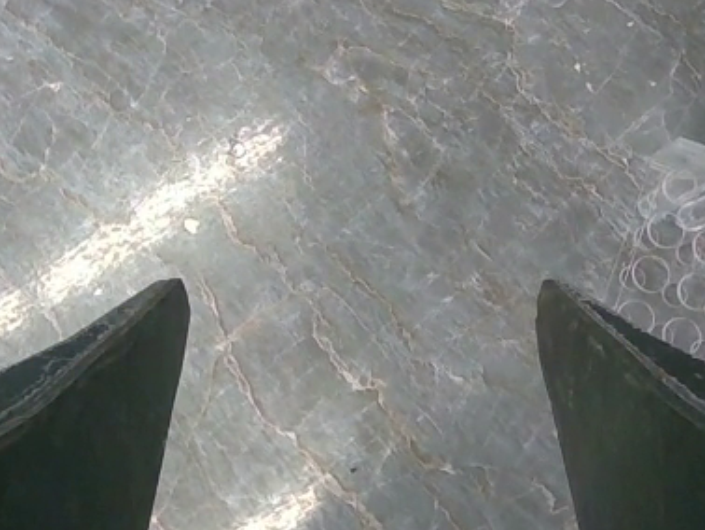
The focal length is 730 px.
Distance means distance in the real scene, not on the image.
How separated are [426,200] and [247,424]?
0.415 ft

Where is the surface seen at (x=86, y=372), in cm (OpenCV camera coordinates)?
(-3.6, 1.4, 10.0)

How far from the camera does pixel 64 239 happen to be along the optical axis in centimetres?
34.1

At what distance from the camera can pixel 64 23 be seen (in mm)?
351

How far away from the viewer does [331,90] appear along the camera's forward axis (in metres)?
0.337

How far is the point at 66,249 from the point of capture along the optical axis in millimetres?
341

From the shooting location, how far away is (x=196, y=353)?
331 millimetres

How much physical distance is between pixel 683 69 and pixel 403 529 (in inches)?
9.43

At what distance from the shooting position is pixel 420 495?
318mm

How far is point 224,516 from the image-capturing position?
324mm

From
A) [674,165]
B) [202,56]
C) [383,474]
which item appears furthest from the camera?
[202,56]

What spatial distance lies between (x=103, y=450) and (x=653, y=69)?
11.94 inches

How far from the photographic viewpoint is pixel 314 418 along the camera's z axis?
1.065ft

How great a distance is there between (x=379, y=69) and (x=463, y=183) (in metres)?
0.067

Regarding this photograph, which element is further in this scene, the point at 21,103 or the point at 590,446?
the point at 21,103

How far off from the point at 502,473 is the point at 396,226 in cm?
11.5

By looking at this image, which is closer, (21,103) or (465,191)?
(465,191)

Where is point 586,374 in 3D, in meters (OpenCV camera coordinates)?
(0.038, 0.017, 0.118)

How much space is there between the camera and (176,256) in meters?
0.336

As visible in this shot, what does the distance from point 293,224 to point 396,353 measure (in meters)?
0.074

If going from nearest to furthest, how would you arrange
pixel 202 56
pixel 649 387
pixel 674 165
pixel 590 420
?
pixel 649 387 → pixel 590 420 → pixel 674 165 → pixel 202 56

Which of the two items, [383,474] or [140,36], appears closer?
[383,474]

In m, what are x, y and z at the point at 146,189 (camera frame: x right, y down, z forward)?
(-0.096, -0.036, 0.340)
